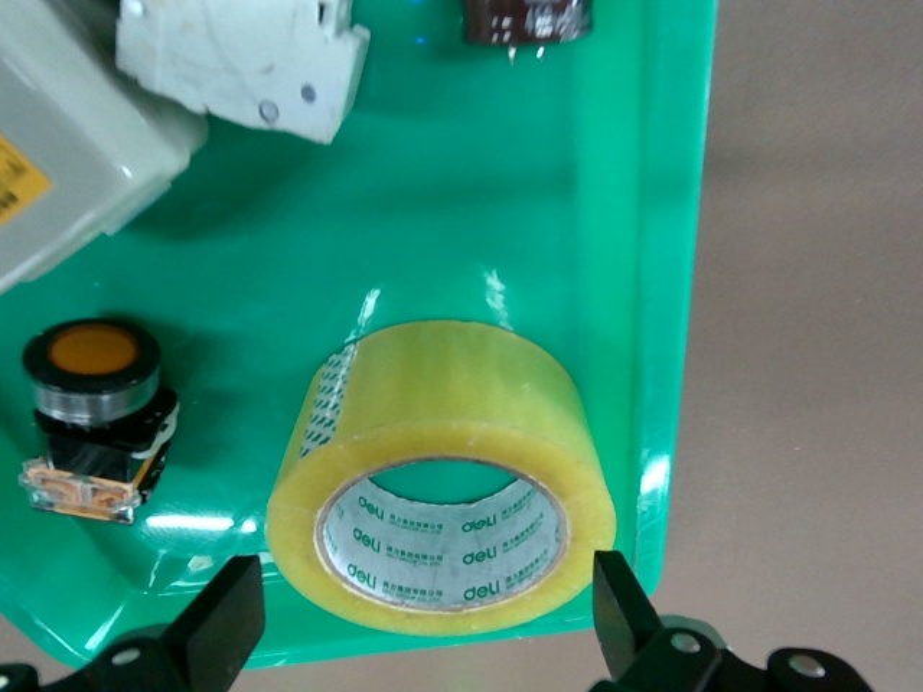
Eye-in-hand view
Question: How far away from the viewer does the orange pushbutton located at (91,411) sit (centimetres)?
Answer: 15.8 cm

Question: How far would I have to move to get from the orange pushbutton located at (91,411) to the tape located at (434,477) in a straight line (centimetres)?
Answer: 12.0 cm

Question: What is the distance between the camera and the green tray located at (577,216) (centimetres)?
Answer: 16.2 cm

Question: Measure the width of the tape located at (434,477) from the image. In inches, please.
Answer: 3.7 in

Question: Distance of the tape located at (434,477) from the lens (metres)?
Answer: 0.223 m

